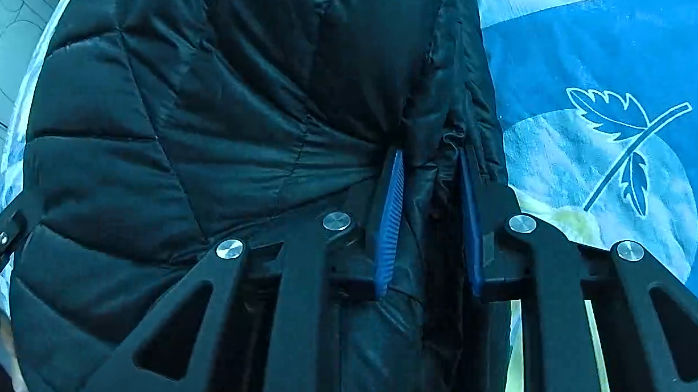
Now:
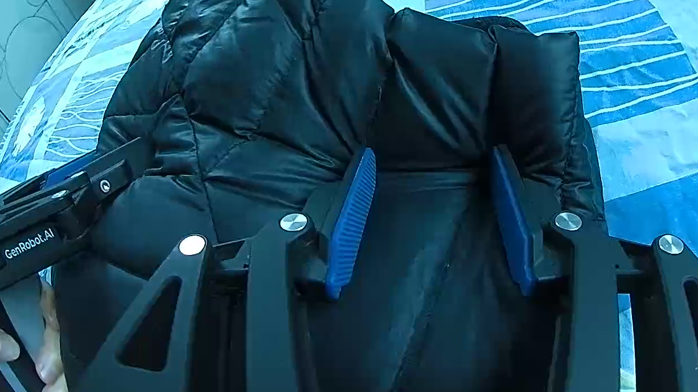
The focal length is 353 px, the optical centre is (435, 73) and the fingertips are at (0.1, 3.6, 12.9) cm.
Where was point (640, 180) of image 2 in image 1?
[524, 6]
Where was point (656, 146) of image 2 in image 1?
out of view
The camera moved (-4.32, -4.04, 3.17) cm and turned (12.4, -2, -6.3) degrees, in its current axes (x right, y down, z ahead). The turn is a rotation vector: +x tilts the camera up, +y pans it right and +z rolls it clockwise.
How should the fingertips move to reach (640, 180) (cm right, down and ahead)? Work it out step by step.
In image 1: (524, 6)
Lens distortion: too large to triangulate
Depth by eye ~ 13.6 cm
Right of the camera ~ 9.3 cm
Down from the camera ~ 4.9 cm
From the fingertips = (right, down, depth) - fingertips = (9.3, 4.9, 13.6) - (0.1, 3.6, 12.9) = (9.2, 1.3, 0.7) cm
Would the fingertips close on that exact spot? no
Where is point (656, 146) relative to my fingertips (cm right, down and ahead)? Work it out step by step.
In image 1: out of view, so can't triangulate
Depth by eye ~ 14.4 cm
Right of the camera ~ 10.7 cm
Down from the camera ~ 3.6 cm
From the fingertips = (right, down, depth) - fingertips = (10.7, 3.6, 14.4) - (0.1, 3.6, 12.9) = (10.6, 0.0, 1.5) cm
Would the fingertips close on that exact spot? no
